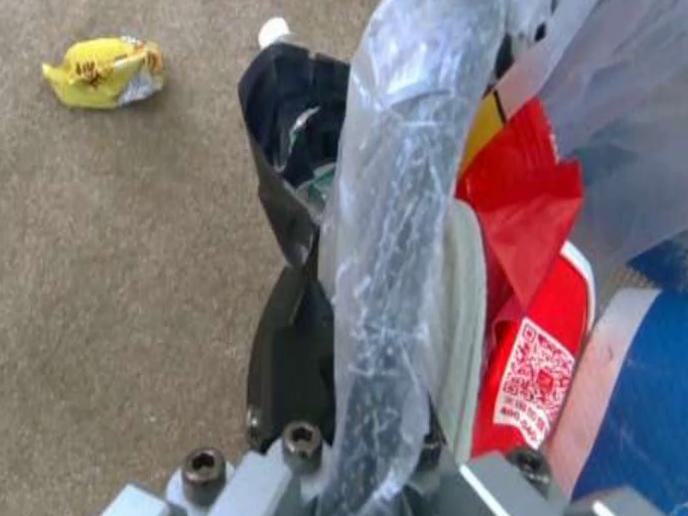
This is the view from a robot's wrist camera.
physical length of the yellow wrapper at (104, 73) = 4 inches
